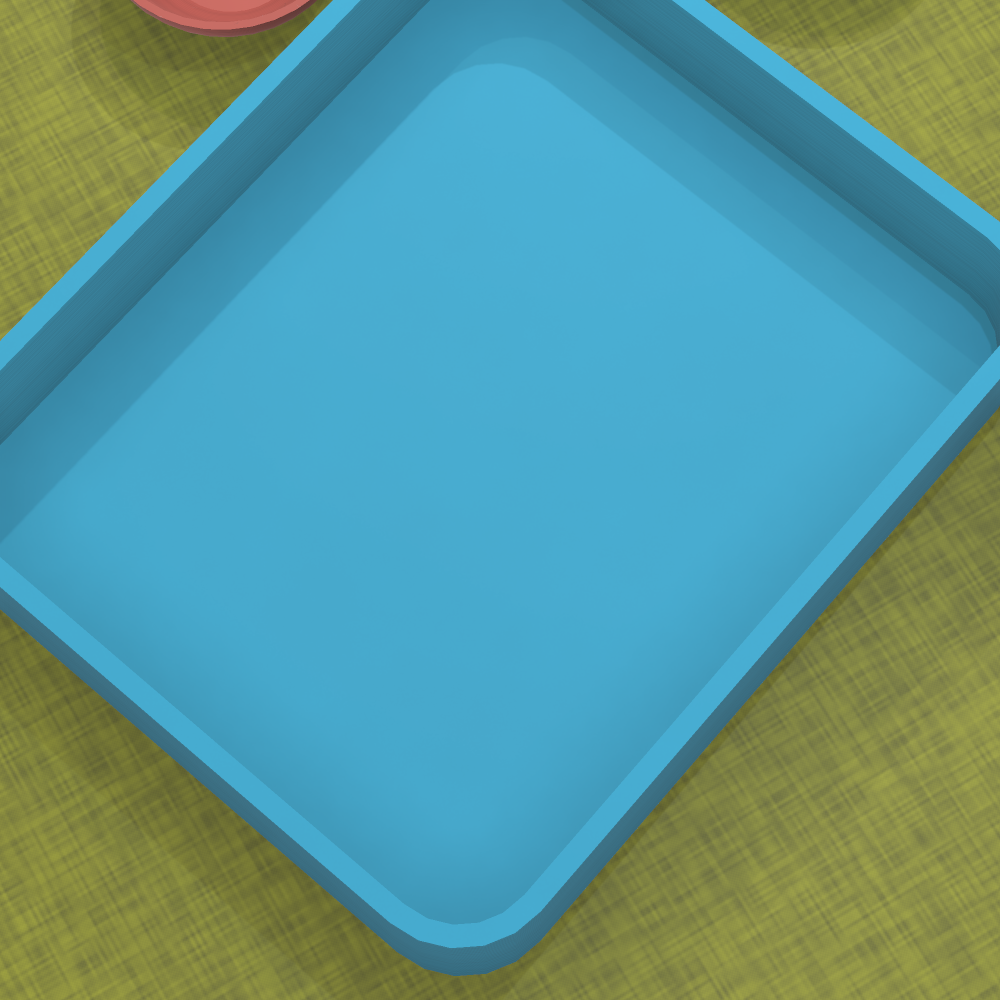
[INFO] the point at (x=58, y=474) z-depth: 41.0 inches
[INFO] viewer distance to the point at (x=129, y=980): 38.9 inches
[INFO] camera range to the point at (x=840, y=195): 42.1 inches
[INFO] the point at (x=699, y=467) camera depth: 40.9 inches
